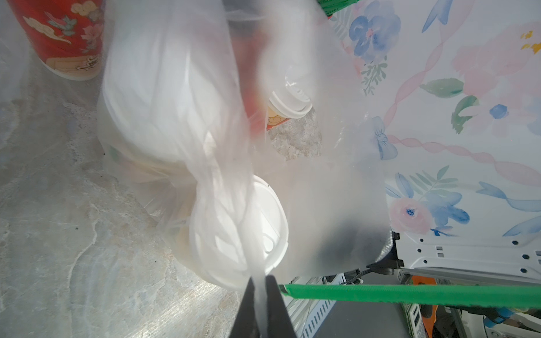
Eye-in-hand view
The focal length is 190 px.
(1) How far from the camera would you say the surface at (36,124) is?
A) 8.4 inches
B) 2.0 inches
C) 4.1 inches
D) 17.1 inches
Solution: A
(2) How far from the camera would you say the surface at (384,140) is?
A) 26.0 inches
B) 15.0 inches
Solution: A
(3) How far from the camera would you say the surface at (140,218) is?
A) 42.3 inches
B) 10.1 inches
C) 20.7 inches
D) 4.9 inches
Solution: B
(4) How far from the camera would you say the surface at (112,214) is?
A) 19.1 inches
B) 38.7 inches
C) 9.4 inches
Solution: C
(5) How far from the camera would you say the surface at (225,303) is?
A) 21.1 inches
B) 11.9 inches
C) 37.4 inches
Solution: B
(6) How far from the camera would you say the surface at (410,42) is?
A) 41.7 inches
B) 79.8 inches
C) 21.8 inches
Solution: C
